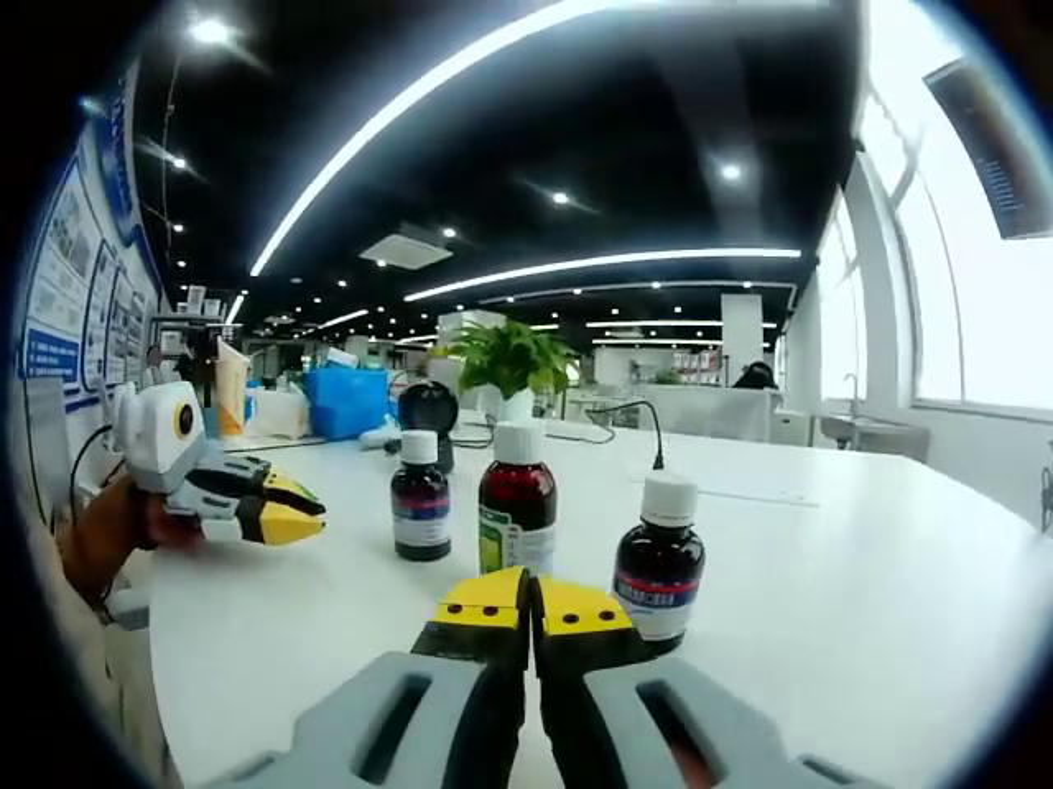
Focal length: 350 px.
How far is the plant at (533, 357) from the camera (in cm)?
97.0
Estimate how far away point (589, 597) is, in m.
0.086
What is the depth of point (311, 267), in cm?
429.6
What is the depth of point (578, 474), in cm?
53.8
